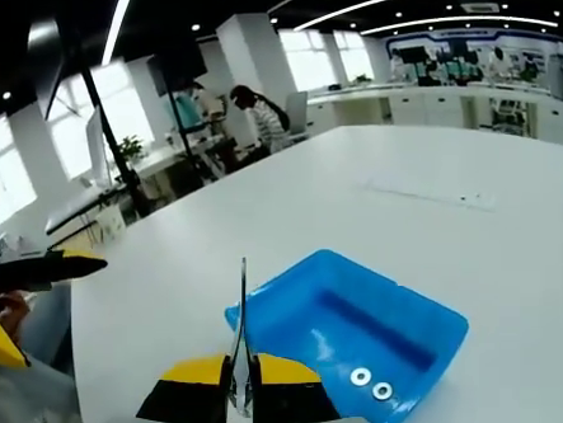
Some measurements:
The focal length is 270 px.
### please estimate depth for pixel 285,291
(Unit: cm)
Approx. 25.1 centimeters

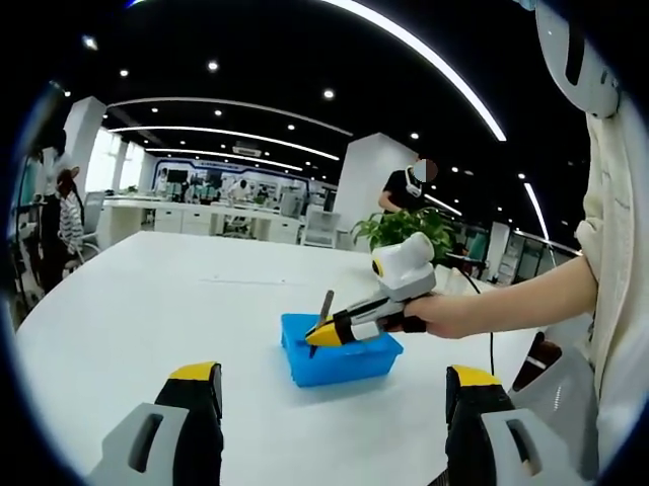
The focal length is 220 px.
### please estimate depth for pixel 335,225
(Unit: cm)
Approx. 318.4 centimeters

